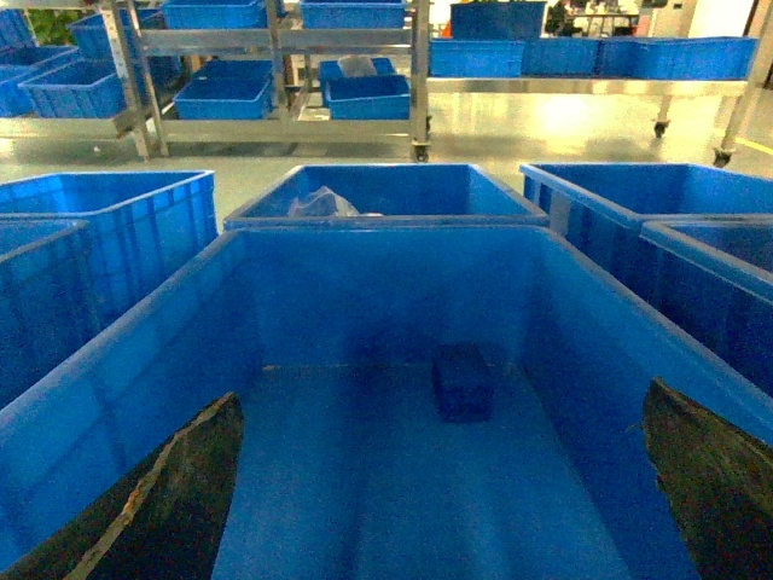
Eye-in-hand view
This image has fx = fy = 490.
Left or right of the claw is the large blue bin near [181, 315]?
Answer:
Left.
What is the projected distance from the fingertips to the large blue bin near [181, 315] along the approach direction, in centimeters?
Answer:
About 21.4 cm.
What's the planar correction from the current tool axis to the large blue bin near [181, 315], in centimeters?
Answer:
Left by 15.9 cm, down by 11.3 cm.
